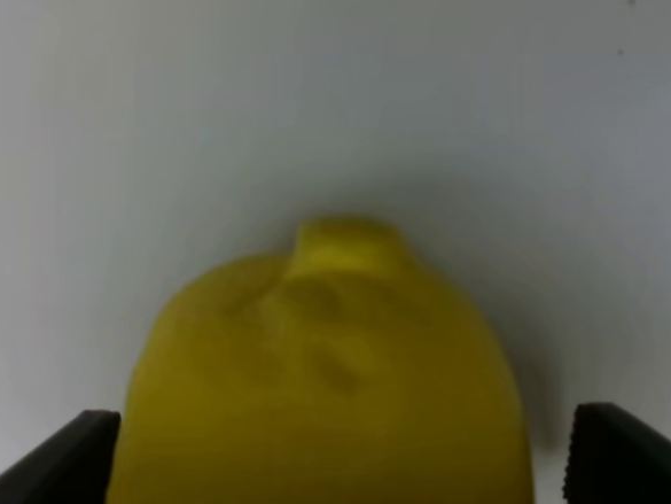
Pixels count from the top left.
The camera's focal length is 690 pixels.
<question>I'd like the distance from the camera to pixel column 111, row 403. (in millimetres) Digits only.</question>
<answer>146</answer>
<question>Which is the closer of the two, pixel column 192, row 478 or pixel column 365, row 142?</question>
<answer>pixel column 192, row 478</answer>
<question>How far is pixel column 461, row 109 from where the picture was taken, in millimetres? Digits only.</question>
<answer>133</answer>
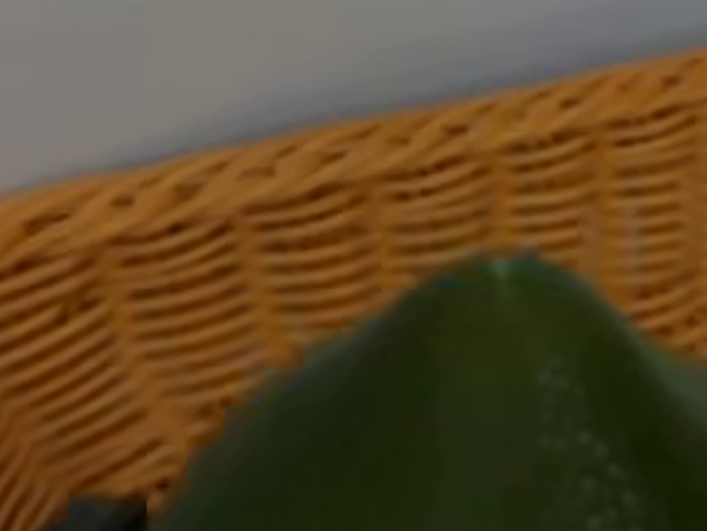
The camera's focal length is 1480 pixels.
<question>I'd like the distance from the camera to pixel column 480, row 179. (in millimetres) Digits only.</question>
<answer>326</answer>
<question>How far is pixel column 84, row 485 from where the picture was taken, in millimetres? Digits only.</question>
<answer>323</answer>
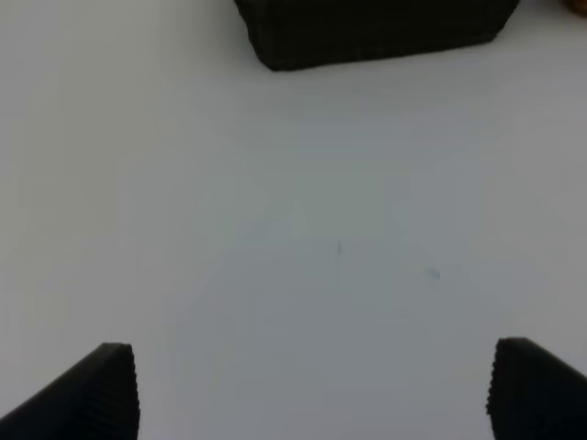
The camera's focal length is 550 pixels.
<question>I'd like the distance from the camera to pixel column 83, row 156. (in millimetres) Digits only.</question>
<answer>477</answer>
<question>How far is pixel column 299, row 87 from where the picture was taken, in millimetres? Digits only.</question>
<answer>522</answer>
